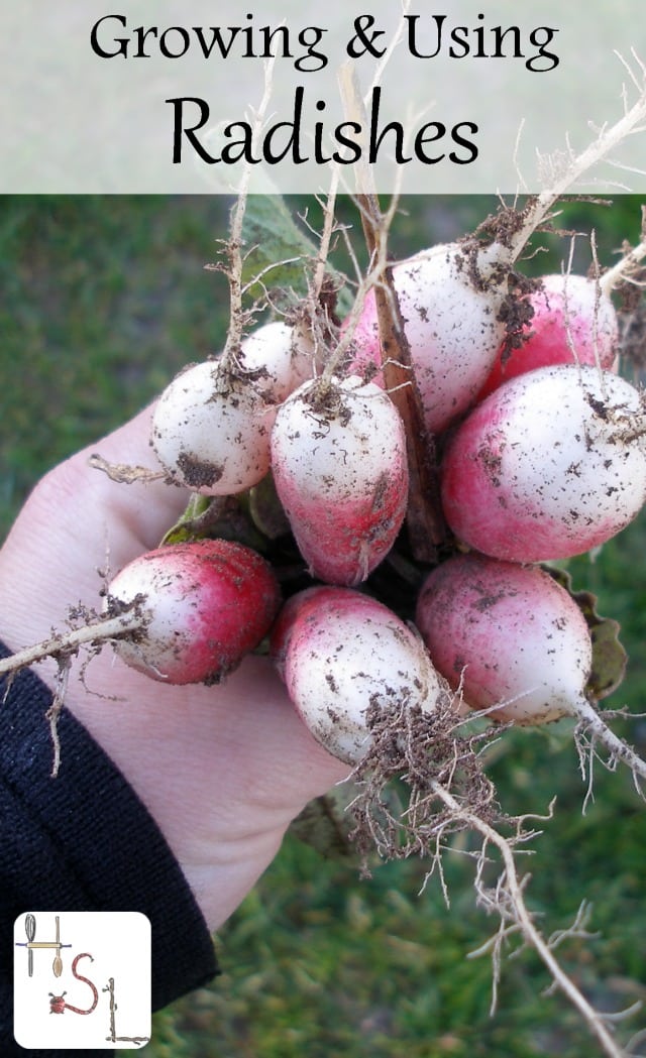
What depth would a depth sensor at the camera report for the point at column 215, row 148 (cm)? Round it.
The photo places the point at column 215, row 148 at a depth of 35 cm.
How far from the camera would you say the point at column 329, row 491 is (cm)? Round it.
The point at column 329, row 491 appears at a camera distance of 29 cm.
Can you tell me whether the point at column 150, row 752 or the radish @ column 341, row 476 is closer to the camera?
Comparing the point at column 150, row 752 and the radish @ column 341, row 476, the smaller distance from the camera belongs to the radish @ column 341, row 476.
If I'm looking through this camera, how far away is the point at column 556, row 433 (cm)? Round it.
In camera coordinates, the point at column 556, row 433 has a depth of 29 cm.
